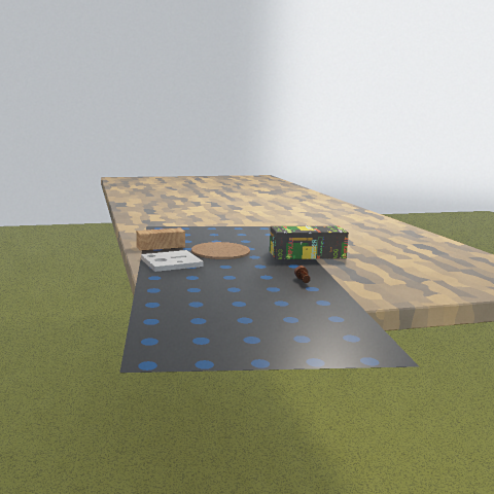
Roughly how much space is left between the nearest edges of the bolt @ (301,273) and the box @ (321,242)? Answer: 97 mm
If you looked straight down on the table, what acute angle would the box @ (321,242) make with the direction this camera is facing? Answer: 80 degrees
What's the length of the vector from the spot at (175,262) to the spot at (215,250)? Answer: 113 mm
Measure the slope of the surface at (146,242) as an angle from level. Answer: 90 degrees
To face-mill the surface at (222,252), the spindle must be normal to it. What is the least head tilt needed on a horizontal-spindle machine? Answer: 89 degrees
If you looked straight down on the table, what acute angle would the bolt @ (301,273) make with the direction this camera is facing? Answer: 8 degrees
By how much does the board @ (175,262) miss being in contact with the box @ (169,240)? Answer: 46 mm
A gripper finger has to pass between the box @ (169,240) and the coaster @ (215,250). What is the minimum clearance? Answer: 15 mm
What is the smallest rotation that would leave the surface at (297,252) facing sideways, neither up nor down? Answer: 0 degrees
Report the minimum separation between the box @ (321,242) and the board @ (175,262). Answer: 127 mm
